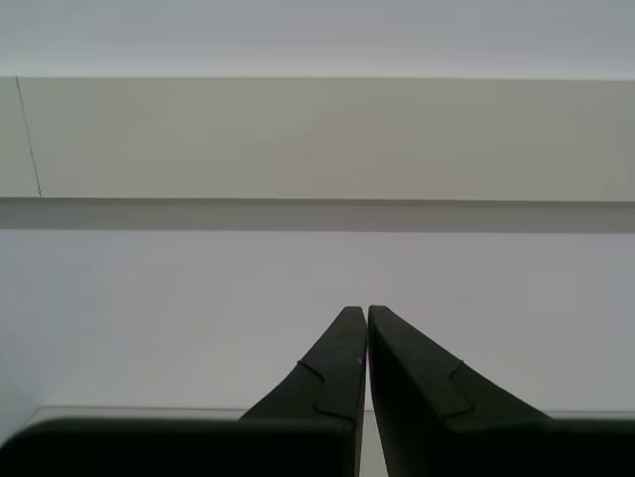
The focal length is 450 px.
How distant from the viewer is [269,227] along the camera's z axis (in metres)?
0.494

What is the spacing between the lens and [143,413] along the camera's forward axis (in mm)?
550

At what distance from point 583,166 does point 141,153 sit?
43.3 cm

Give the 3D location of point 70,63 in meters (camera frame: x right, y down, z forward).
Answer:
(-0.238, -0.168, 0.433)

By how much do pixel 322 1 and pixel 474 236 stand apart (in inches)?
11.32

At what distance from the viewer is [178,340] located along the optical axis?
0.531m

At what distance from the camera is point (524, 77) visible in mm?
411

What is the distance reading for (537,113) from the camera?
418mm

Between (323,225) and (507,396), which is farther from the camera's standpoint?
(323,225)

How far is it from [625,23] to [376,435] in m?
0.504

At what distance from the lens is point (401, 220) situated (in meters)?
0.491

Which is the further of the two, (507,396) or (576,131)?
(576,131)

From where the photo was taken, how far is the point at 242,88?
1.341ft

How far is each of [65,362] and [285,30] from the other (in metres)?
0.459

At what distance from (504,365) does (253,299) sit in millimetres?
316

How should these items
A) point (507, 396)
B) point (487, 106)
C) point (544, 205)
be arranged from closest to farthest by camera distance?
point (507, 396) → point (487, 106) → point (544, 205)

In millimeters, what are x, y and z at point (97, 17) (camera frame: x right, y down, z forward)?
(-208, -209, 427)

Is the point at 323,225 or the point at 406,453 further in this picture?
the point at 323,225

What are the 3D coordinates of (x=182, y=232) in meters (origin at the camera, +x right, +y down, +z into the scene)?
(-0.148, -0.007, 0.495)

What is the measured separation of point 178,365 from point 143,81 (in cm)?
32.5

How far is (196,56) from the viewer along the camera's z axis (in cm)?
43.4

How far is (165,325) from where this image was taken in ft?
1.726

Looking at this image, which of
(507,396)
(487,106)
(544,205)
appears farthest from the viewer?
(544,205)
